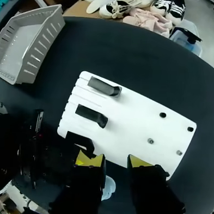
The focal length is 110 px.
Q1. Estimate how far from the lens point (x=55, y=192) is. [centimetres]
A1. 25.8 centimetres.

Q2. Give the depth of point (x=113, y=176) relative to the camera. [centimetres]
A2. 23.8 centimetres.

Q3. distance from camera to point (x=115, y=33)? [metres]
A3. 0.254 metres.

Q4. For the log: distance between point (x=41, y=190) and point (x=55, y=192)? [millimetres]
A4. 67 millimetres.

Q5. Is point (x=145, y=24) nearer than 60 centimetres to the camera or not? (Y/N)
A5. Y.

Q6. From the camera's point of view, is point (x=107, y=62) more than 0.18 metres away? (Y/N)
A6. Y.

